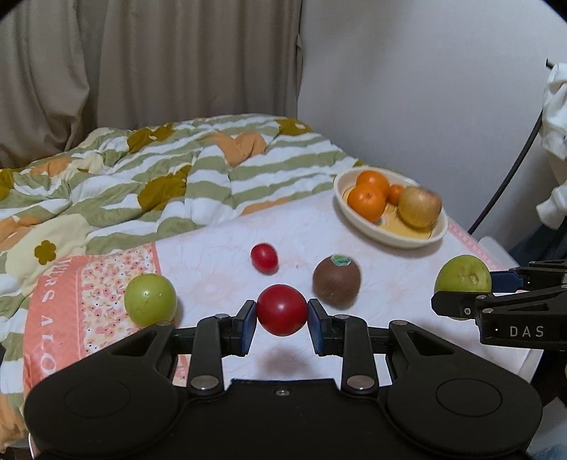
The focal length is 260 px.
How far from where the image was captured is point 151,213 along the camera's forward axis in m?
0.634

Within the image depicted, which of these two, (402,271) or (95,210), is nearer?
(402,271)

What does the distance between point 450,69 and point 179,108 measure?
1254 mm

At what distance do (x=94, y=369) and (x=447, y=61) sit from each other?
104.1 cm

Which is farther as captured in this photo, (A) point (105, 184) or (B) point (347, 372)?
(A) point (105, 184)

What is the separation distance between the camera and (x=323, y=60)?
106.1 cm

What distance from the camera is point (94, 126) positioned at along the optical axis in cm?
95.7

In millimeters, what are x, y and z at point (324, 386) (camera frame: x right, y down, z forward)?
(11, 37, 62)

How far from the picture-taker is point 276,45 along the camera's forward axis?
1146mm

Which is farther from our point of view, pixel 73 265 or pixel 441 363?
pixel 73 265

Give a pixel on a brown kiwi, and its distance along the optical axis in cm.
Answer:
(337, 280), 26.5 cm

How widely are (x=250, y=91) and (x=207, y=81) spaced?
0.274 m

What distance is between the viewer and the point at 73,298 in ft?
0.776

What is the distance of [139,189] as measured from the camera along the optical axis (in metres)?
0.680

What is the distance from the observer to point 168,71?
3.303 feet

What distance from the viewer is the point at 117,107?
98.0cm

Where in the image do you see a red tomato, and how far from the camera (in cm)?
[281, 310], 14.3 cm

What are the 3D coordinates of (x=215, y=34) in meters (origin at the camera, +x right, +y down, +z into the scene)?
(-0.336, -1.051, 0.966)

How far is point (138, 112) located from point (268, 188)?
3.044 ft
